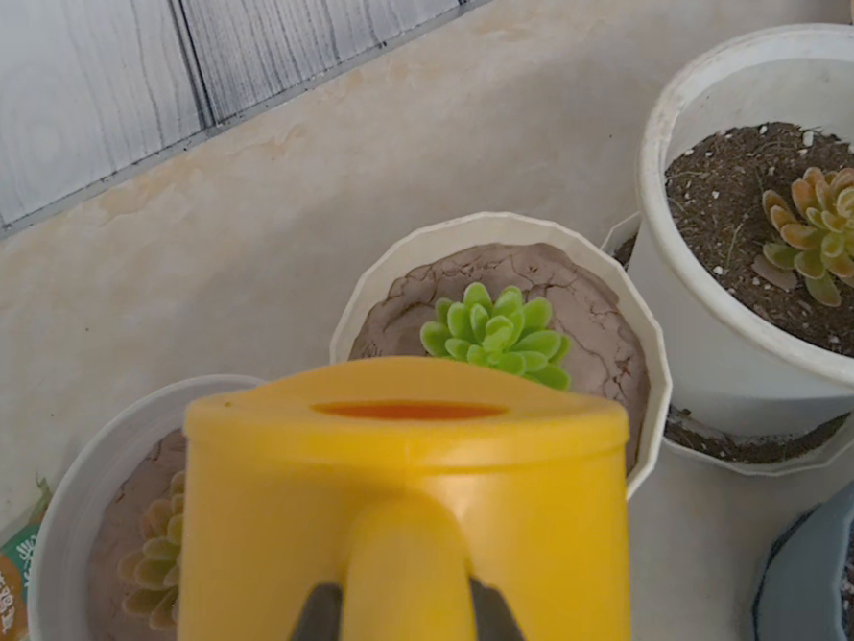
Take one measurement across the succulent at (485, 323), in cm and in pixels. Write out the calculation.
Physical size ≈ 5.6 cm
Opposite edges: (435, 310), (570, 347)
Apparent size = √((570 - 435)² + (347 - 310)²) = 140 px
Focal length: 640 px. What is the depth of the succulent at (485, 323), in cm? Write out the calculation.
Depth = focal length × physical size / apparent size = 640 × 5.6 / 140 = 25.6 cm
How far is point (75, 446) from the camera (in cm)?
39.5
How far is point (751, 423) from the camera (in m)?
0.314
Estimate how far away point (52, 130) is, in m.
0.452
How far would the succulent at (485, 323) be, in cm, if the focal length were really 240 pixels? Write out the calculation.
Depth = focal length × physical size / apparent size = 240 × 5.6 / 140 = 9.6 cm
